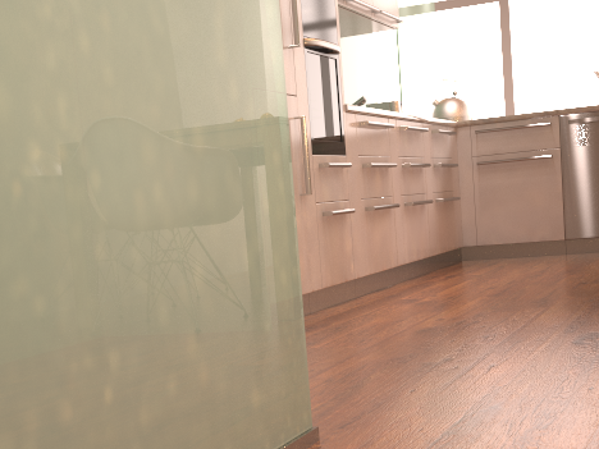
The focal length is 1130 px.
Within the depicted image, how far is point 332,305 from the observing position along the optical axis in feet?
16.5

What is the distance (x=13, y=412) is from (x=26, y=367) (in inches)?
2.3

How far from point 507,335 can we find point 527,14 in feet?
30.7

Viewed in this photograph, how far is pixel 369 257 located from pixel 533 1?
24.8 ft

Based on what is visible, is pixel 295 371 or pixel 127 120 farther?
pixel 295 371

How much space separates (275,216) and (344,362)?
4.07ft

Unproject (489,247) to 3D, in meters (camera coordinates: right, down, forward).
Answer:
(1.22, 0.16, 7.49)

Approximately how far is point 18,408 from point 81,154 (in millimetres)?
354

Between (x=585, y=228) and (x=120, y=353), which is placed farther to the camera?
(x=585, y=228)

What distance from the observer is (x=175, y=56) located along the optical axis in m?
1.73

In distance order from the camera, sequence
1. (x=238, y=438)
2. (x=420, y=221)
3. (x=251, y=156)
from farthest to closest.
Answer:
1. (x=420, y=221)
2. (x=251, y=156)
3. (x=238, y=438)

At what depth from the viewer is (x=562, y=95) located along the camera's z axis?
12.3m

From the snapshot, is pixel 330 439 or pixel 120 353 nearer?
pixel 120 353

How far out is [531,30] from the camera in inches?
488

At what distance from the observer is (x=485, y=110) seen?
1259 cm

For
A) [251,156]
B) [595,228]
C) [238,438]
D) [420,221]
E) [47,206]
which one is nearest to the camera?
[47,206]

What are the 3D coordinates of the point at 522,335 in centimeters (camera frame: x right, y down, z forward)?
(68, 34, 353)

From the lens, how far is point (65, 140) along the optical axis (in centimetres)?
142

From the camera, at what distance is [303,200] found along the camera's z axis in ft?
15.6

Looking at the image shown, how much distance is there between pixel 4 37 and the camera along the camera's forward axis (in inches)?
51.5

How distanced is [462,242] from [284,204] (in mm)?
5520

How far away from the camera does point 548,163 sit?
733 cm

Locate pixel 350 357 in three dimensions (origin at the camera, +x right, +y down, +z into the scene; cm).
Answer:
(15, 39, 333)
